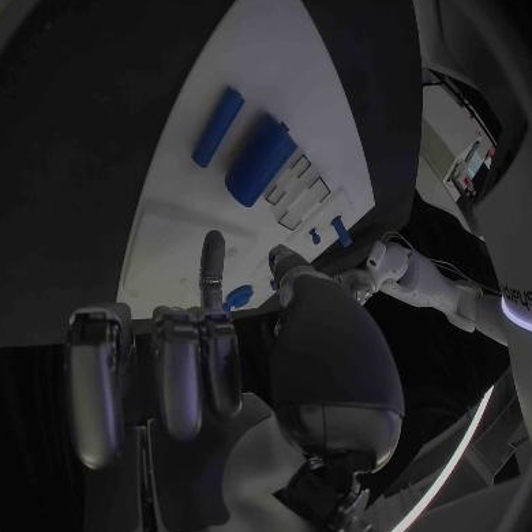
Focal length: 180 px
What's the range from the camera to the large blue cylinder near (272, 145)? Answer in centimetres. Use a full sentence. The large blue cylinder near (272, 145) has a depth from the camera of 12.0 centimetres.
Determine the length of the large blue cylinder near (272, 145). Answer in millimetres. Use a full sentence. The actual length of the large blue cylinder near (272, 145) is close to 62 millimetres.
